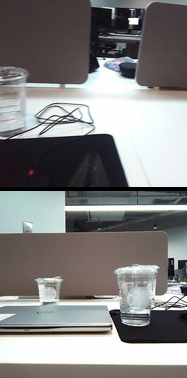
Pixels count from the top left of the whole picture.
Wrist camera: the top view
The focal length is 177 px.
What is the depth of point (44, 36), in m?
0.629
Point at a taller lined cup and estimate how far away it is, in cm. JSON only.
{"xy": [4, 101], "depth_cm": 36.2}
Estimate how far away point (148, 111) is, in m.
0.591
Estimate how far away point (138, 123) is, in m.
0.511
